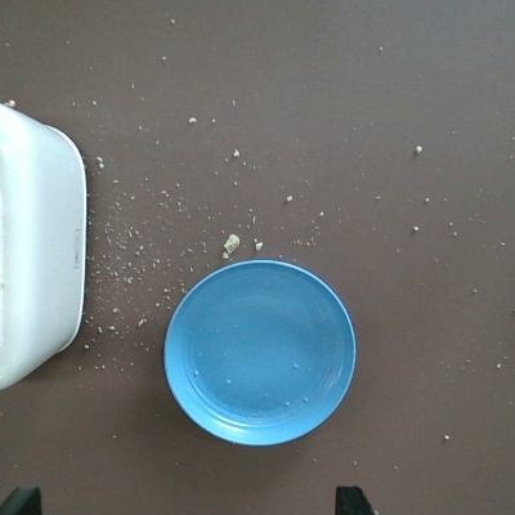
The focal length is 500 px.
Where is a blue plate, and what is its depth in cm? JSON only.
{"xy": [259, 354], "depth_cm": 53.2}
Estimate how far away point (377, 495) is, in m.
0.569
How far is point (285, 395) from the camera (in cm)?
54.0
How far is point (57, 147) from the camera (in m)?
0.421
